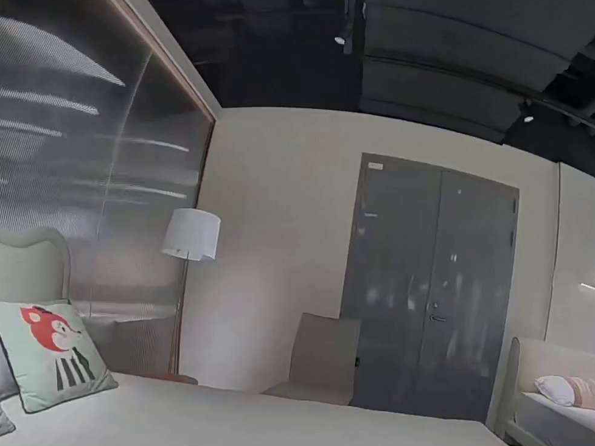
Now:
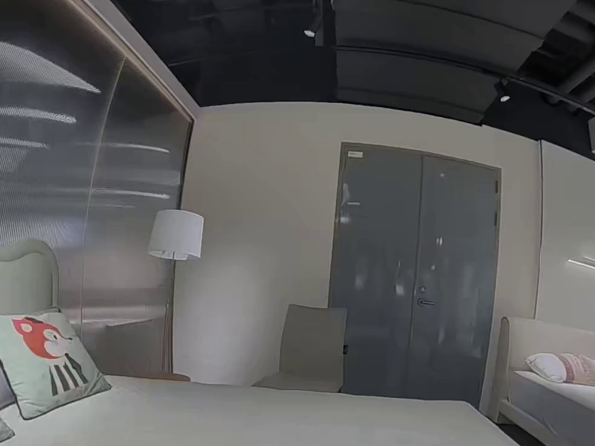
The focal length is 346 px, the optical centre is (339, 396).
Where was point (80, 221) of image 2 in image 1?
[95, 213]
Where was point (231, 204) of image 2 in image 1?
[248, 208]
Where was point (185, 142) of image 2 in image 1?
[205, 142]
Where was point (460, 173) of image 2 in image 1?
[479, 191]
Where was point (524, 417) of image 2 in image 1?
[530, 439]
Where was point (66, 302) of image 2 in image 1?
[76, 294]
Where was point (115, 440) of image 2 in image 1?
[123, 442]
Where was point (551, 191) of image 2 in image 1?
[567, 214]
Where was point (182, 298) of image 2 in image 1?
[193, 299]
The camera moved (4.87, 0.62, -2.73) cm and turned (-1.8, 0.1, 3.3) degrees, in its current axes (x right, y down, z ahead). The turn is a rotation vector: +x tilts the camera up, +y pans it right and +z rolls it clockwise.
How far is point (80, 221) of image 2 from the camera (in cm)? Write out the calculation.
Match in image 1: (95, 213)
Lens distortion: too large to triangulate
Depth ≈ 142.9 cm
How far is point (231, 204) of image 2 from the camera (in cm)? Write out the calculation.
Match in image 1: (248, 208)
Lens distortion: too large to triangulate
Depth ≈ 256.5 cm
